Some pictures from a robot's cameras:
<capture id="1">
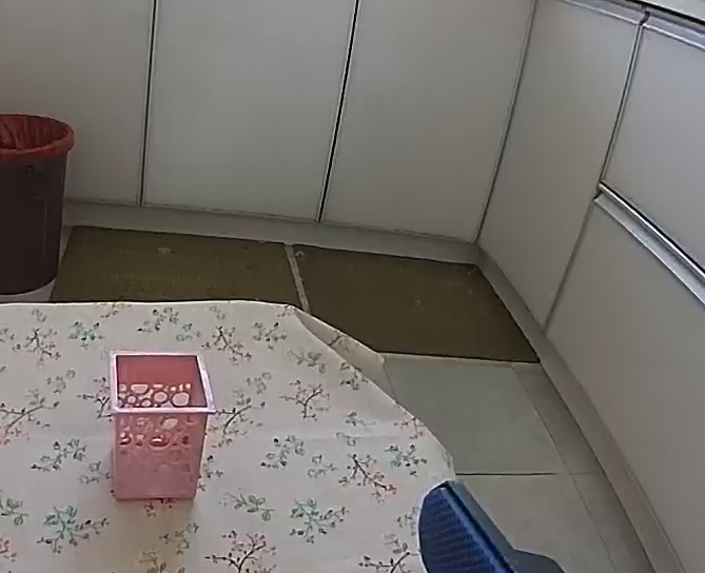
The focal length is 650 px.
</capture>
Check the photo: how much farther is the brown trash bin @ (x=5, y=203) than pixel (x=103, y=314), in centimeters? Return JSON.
{"result_cm": 34.1}

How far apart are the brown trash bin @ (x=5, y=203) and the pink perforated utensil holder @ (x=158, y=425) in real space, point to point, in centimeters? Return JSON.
{"result_cm": 77.3}

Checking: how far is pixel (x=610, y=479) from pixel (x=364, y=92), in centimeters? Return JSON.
{"result_cm": 91.4}

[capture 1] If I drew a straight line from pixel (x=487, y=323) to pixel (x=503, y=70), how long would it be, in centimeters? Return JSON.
{"result_cm": 56.4}

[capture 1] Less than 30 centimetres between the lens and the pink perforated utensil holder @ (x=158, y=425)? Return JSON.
{"result": false}

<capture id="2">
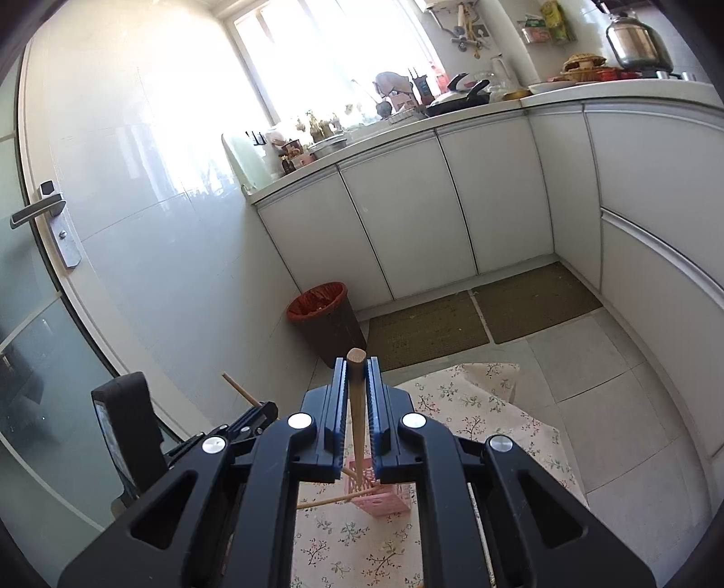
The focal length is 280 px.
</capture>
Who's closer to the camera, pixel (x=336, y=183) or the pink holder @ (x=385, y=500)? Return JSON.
{"result": "pink holder @ (x=385, y=500)"}

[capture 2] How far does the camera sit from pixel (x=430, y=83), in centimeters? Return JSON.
{"result_cm": 119.0}

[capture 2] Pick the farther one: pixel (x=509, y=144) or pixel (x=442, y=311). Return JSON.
{"result": "pixel (x=442, y=311)"}

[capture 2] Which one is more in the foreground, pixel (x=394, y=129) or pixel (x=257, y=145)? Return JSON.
{"result": "pixel (x=394, y=129)"}

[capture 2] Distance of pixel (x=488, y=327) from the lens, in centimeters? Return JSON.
{"result_cm": 100.2}

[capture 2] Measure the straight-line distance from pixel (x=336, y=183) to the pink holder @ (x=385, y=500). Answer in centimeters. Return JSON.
{"result_cm": 104.1}

